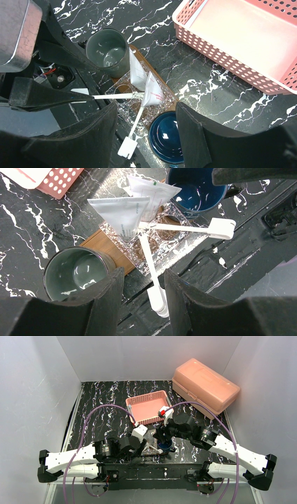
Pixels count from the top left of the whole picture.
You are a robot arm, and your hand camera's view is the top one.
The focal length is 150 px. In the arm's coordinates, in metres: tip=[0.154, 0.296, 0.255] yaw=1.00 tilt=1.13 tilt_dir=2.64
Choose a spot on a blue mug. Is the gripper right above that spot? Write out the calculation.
Blue mug: pixel (166, 138)
Spot straight below the gripper: (154, 112)
Error right in the picture ≈ 0.018 m
Error up in the picture ≈ -0.049 m
Picture right, in the arm's axes = (cos(yaw), sin(yaw)) = (cos(1.00), sin(1.00)) = (0.540, 0.841)
Picture up, in the arm's axes = (-sin(yaw), cos(yaw)) = (-0.841, 0.540)
Move = error right · picture right + error up · picture up = 0.018 · (0.540, 0.841) + (-0.049) · (-0.841, 0.540) = (0.051, -0.011) m
Target = tip + move = (0.154, 0.296) + (0.051, -0.011) = (0.205, 0.285) m
Distance to move = √(0.051² + (-0.011)²) = 0.052 m
Lined up (within 0.02 m)? 0.052 ≥ 0.02, so no
